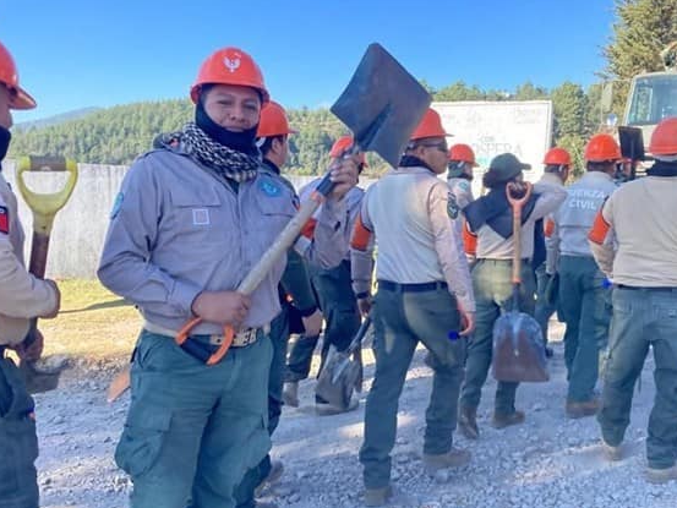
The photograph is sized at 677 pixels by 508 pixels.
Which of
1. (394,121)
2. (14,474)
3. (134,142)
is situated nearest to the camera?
(14,474)

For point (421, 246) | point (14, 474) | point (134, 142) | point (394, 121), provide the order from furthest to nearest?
point (134, 142) > point (421, 246) > point (394, 121) > point (14, 474)

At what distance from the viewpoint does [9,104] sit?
7.24 ft

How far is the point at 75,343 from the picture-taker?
6.95 m

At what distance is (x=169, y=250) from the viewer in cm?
231

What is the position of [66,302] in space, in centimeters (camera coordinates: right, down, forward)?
(-364, 66, 922)

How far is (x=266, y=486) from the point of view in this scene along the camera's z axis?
12.3 feet

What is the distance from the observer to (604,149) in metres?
5.04

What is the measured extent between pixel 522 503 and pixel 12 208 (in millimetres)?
2835

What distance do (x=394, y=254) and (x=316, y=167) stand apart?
723 inches

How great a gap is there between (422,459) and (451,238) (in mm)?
1389

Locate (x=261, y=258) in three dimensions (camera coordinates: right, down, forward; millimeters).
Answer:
(-262, 17, 2314)

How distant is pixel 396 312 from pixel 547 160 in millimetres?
2872

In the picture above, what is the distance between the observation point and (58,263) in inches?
427

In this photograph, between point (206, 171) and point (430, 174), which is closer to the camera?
point (206, 171)

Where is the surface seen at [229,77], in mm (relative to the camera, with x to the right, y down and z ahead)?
(-380, -617, 2382)

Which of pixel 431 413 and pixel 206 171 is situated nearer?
pixel 206 171

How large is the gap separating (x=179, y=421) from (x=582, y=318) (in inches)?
133

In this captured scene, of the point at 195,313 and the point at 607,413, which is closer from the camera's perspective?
the point at 195,313

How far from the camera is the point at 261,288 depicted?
2444 millimetres

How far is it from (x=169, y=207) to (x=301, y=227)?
0.44m

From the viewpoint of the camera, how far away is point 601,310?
15.4 feet

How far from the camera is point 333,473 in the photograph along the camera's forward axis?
395cm
